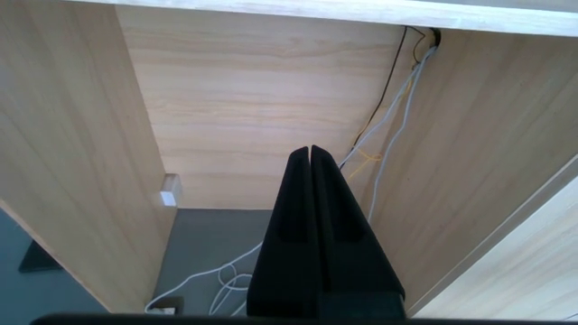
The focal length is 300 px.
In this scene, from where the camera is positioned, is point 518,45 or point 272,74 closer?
point 518,45

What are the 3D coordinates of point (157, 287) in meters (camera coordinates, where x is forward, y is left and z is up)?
(0.985, 0.404, -0.373)

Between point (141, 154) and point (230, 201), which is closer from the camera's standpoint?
point (141, 154)

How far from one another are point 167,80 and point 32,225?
0.448 m

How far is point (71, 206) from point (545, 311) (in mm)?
1023

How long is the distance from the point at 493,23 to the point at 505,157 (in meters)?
0.321

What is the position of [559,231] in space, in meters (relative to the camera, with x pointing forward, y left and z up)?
(0.474, -0.445, -0.092)

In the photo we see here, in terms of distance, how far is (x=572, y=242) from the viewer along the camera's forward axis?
0.491 m

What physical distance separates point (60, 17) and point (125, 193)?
0.401 meters

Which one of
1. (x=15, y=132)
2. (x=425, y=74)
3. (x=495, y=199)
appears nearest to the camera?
(x=15, y=132)

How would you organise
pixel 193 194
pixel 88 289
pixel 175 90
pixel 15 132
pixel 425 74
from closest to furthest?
pixel 15 132 < pixel 88 289 < pixel 425 74 < pixel 175 90 < pixel 193 194

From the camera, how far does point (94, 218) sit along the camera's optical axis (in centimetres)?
63.3

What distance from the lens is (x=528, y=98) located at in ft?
1.486

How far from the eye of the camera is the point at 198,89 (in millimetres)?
799

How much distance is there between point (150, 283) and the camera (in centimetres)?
94.8

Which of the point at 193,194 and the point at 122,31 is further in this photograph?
the point at 193,194

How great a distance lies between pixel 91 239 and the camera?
2.065ft

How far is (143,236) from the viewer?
2.866ft

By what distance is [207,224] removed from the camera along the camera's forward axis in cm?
111.9

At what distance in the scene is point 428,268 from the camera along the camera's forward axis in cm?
68.3

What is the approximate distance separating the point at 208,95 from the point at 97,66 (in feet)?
0.866

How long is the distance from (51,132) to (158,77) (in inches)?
12.75

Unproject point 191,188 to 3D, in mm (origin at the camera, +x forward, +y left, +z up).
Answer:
(1080, 323, -56)
